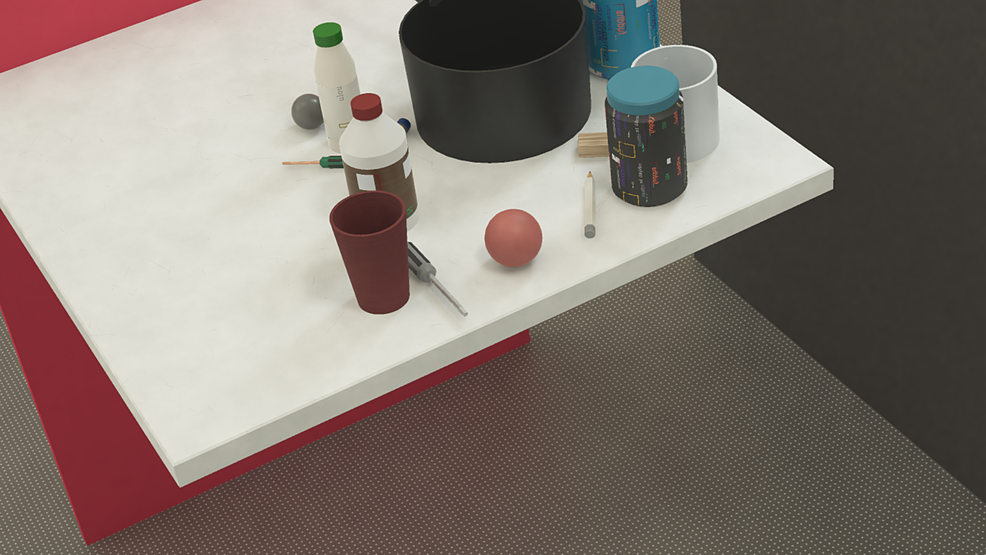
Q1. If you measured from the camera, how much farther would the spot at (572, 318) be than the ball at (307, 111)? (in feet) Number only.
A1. 3.0

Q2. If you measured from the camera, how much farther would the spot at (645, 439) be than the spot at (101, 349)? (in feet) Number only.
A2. 3.0

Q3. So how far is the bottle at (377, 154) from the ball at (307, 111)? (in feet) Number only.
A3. 0.8

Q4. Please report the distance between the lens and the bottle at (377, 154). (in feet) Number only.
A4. 5.8

